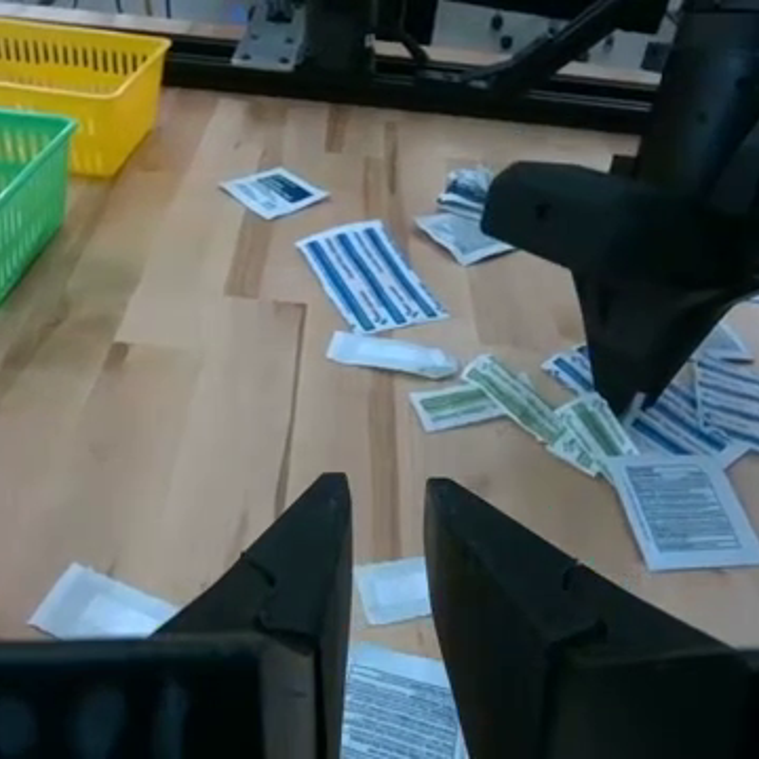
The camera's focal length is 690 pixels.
Compute the distance between the fingertips and the blue-striped packet at pixel (378, 294).
Looks like 10.2 inches.
